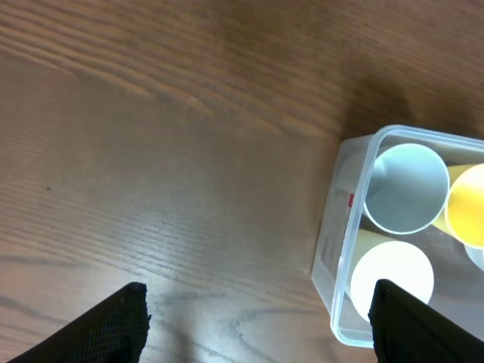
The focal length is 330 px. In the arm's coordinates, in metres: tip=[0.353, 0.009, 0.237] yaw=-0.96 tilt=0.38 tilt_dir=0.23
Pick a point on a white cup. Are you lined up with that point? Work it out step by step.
White cup: pixel (387, 258)
Where the gripper would land: (216, 189)
Error right in the picture: about 0.139 m
Error up in the picture: about -0.049 m
Picture right, in the arm's axes = (cos(yaw), sin(yaw)) = (cos(-0.96), sin(-0.96)) = (0.574, -0.819)
Picture up, in the arm's axes = (-sin(yaw), cos(yaw)) = (0.819, 0.574)
Move = error right * picture right + error up * picture up = 0.139 * (0.574, -0.819) + (-0.049) * (0.819, 0.574) = (0.040, -0.142) m
New position = tip + move = (0.353, 0.009) + (0.040, -0.142) = (0.393, -0.133) m
Length of the move = sqrt(0.040^2 + (-0.142)^2) = 0.148 m
Lined up (within 0.02 m)? 0.148 >= 0.02, so no
